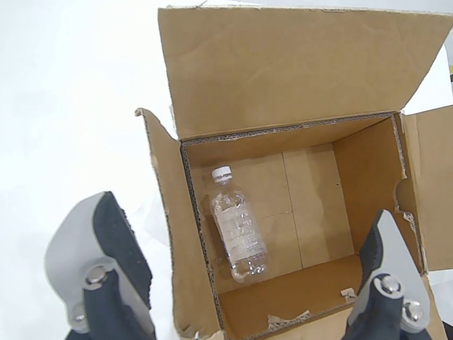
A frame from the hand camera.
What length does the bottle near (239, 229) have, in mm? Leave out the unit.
185
